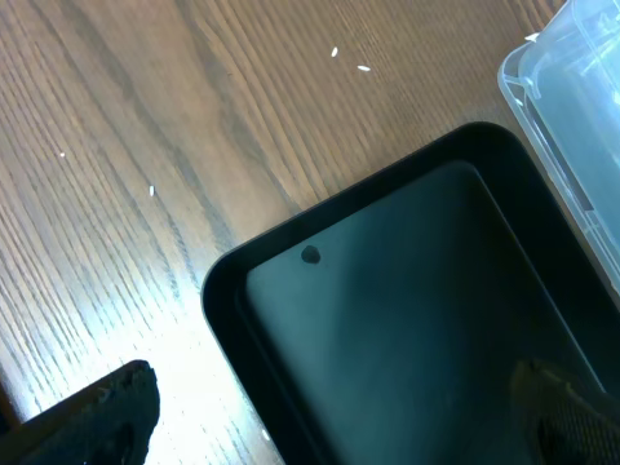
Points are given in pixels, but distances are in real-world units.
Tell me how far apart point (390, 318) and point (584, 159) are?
15.5cm

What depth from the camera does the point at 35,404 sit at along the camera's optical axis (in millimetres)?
243

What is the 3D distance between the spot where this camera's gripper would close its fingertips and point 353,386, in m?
0.159

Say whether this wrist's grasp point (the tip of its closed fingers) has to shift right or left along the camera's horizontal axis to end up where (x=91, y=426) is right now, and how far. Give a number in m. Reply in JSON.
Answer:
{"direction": "left", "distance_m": 0.043}

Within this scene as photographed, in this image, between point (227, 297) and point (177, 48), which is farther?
point (177, 48)

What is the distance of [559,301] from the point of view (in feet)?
0.797

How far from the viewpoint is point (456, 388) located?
9.56 inches

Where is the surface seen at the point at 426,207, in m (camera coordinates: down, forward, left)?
(-0.015, 0.254, -0.072)

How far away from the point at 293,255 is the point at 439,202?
0.095m

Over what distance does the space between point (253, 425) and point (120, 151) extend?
0.590 feet

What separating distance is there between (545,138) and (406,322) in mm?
146

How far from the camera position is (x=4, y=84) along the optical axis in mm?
262

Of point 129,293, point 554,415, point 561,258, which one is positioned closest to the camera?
point 554,415

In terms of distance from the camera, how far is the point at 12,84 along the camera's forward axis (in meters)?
0.262

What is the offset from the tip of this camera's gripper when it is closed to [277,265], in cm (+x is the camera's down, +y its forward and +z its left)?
(-1.4, 15.4, 2.3)

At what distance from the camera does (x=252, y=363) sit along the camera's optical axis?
0.233 meters

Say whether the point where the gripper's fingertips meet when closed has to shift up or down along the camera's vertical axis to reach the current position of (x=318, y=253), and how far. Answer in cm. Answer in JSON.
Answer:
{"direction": "up", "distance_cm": 2.1}

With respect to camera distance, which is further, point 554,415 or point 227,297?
point 227,297

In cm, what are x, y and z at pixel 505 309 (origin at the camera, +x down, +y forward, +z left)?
(4.7, 24.8, -11.9)

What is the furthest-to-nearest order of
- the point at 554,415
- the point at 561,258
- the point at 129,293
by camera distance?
1. the point at 129,293
2. the point at 561,258
3. the point at 554,415

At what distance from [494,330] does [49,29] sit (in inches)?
12.94

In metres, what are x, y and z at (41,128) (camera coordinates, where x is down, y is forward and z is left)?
(-0.063, 0.259, 0.161)

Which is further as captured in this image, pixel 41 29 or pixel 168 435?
pixel 41 29

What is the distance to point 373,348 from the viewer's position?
0.804ft

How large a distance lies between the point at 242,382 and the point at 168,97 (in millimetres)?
174

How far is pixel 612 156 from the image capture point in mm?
234

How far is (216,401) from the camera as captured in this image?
243 mm
